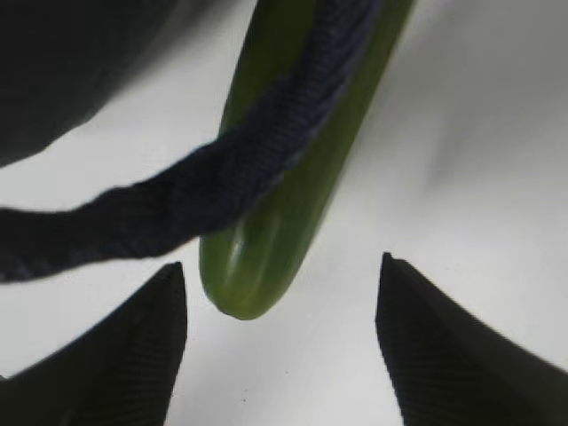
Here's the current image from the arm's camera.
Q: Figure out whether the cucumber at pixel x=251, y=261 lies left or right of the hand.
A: left
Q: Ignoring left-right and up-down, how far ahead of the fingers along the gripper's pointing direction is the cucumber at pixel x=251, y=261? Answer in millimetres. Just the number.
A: 36
